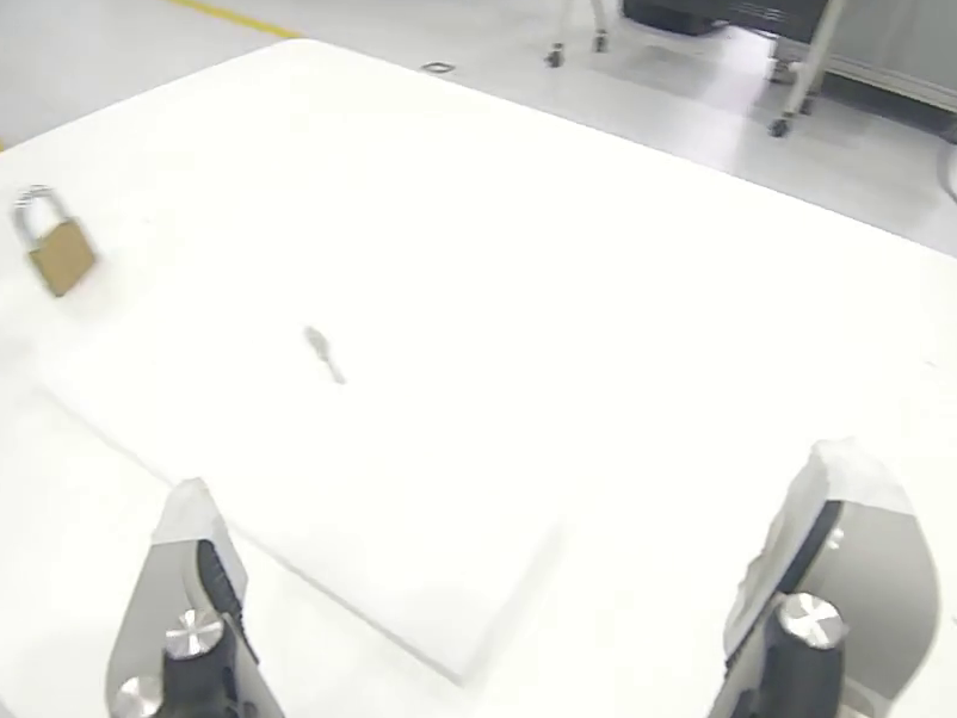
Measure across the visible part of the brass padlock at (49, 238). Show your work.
Real span ≈ 3.6 cm
Edges: (27, 253), (76, 222)
Span in the image = sqrt((76 - 27)^2 + (253 - 222)^2) = 58 px
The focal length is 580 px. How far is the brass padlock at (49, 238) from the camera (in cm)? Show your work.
Distance = focal length * real span / span in the image = 580 * 3.6 / 58 = 36.0 cm
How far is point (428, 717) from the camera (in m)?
0.218
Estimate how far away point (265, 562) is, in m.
0.256
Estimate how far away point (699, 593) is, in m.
0.249
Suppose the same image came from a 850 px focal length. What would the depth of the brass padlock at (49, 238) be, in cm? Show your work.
Distance = focal length * real span / span in the image = 850 * 3.6 / 58 = 52.8 cm
